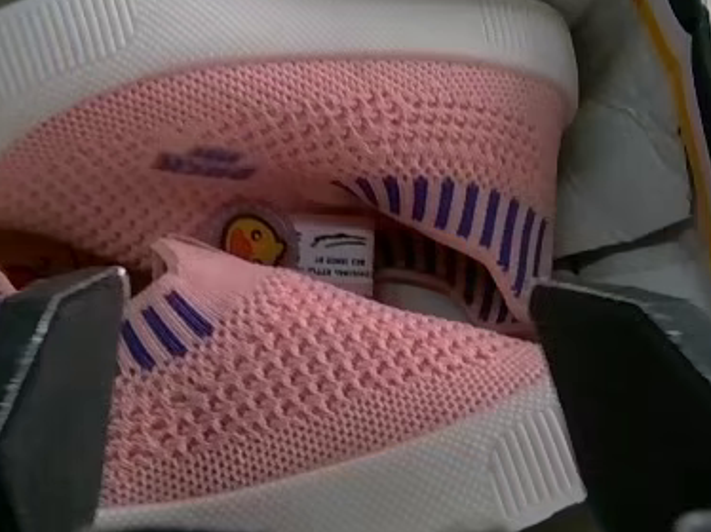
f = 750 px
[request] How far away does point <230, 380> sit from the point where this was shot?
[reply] 12.5 cm
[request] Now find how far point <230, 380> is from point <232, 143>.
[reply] 4.6 cm
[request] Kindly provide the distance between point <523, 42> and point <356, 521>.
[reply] 10.2 cm
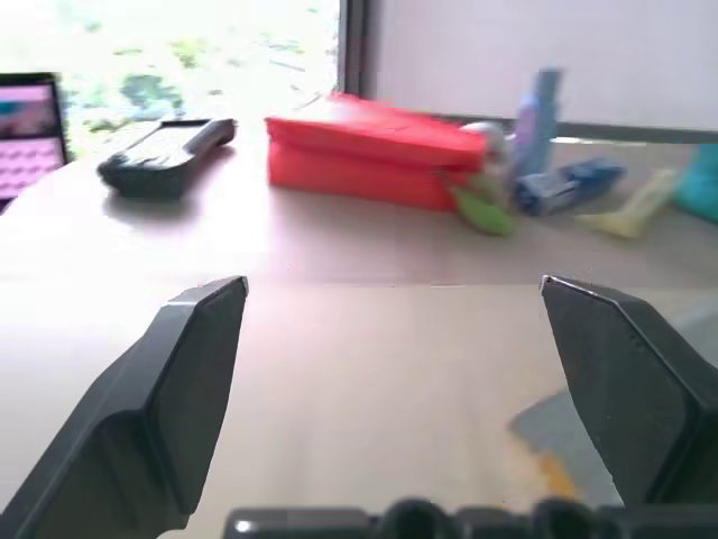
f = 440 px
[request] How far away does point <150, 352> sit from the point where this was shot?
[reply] 6.8 cm
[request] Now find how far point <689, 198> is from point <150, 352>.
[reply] 50.7 cm
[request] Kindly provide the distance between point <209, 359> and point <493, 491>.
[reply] 15.0 cm
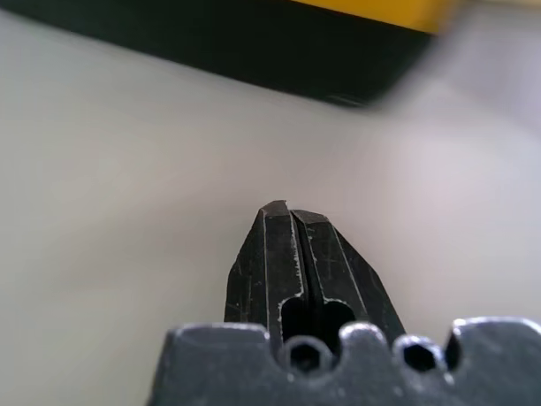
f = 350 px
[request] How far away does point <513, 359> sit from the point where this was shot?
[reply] 4.8 cm
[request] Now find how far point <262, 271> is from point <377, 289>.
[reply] 2.1 cm
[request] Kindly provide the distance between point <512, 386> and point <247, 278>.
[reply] 4.2 cm
